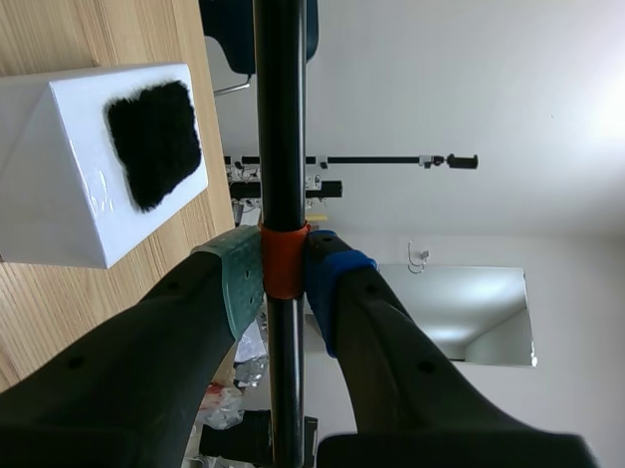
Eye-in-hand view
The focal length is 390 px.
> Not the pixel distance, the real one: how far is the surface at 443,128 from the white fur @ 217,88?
not in this picture
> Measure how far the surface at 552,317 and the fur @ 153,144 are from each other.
around 2.55 metres
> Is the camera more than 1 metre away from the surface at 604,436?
yep
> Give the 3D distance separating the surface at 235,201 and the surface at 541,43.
around 1.53 metres
